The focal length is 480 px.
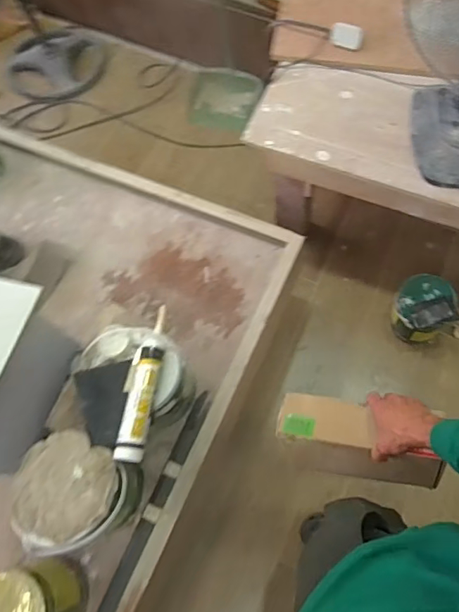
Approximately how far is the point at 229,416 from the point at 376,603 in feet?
3.122

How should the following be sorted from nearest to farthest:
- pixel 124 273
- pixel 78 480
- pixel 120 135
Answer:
pixel 78 480 → pixel 124 273 → pixel 120 135

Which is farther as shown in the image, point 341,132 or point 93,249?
point 93,249

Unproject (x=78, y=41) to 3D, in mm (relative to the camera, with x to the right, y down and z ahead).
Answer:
(-615, -1113, 2020)

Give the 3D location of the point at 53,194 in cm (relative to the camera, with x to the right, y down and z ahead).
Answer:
(-49.9, -33.8, 147.3)

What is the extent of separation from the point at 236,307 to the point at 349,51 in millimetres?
791

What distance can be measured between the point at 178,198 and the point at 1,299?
0.559m

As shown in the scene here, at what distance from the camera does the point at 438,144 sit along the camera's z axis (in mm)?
1077

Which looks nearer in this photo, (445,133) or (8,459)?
(445,133)

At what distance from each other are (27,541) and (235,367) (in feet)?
1.614

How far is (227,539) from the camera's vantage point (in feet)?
4.793

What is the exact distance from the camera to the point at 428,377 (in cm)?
146.3

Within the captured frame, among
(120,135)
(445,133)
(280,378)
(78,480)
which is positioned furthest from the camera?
(120,135)

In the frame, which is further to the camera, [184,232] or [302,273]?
[302,273]

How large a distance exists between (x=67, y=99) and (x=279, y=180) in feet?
3.618

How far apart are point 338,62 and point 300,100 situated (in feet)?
0.523

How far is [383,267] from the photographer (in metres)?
1.577

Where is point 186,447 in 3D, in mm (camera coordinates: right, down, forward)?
(-84, 305, 1128)

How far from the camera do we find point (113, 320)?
1.288 m

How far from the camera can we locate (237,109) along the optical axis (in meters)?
1.860

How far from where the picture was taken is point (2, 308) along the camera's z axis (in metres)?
0.949

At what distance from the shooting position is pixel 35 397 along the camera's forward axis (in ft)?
4.024

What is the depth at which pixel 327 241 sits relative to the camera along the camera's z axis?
5.363ft
